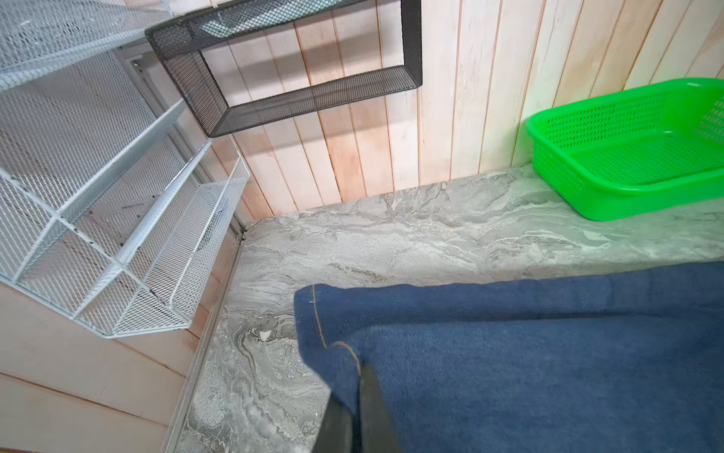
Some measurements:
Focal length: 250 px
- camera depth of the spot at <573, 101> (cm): 53.6
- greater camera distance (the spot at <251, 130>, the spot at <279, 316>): spot at <251, 130>
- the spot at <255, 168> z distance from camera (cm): 58.9
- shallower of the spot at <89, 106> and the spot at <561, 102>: spot at <89, 106>
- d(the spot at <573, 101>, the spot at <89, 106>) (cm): 86.5
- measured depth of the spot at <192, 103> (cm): 36.9
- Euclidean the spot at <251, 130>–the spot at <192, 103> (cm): 16.8
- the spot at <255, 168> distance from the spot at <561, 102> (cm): 68.2
